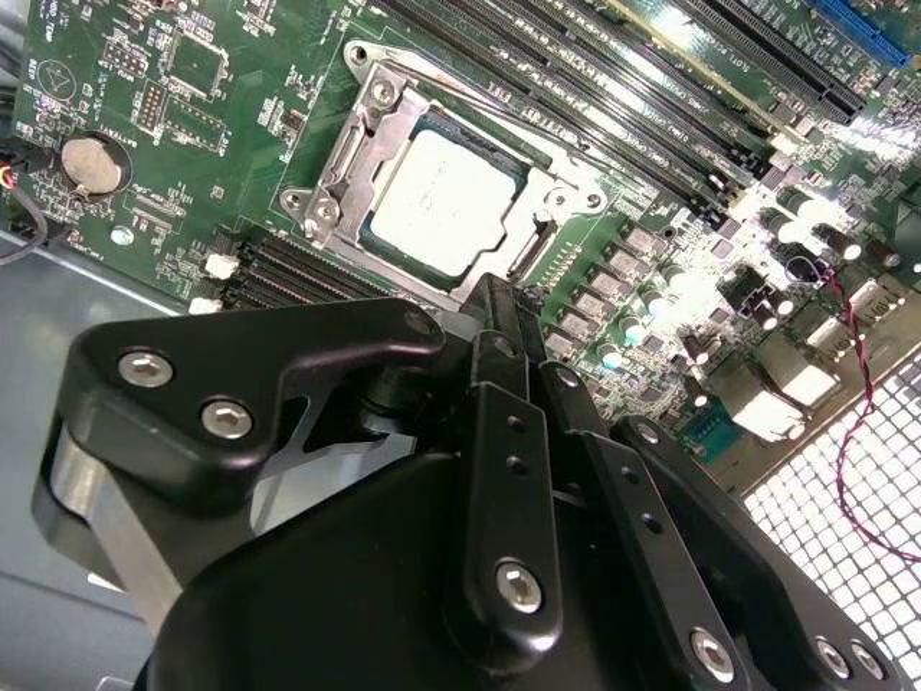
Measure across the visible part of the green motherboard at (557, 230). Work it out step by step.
Real span ≈ 31.4 cm
Opposite edges: (62, 230), (895, 230)
Apparent span = 895 - 62 = 833 px
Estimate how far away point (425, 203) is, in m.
0.199
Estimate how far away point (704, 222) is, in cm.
19.7
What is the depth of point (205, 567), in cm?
6.0
